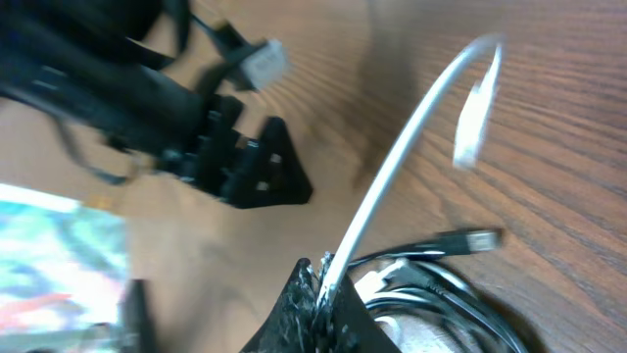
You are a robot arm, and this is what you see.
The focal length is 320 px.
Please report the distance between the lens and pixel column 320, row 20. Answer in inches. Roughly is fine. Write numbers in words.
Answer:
Seventeen inches
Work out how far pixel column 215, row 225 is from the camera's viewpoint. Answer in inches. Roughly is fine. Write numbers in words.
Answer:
Eighteen inches
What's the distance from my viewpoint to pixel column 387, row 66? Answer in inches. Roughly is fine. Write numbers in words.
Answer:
Twelve inches
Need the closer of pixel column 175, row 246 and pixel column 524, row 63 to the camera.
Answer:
Pixel column 524, row 63
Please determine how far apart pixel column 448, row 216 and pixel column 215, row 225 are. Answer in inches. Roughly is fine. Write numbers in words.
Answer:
Thirteen inches
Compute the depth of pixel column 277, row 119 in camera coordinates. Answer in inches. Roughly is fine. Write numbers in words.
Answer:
Eight inches
